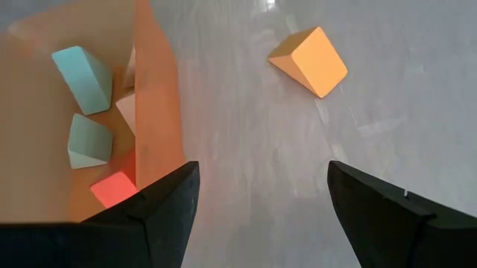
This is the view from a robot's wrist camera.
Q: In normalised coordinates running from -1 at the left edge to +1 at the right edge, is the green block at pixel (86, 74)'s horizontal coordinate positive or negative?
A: Negative
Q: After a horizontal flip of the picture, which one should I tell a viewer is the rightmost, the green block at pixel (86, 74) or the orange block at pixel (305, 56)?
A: The green block
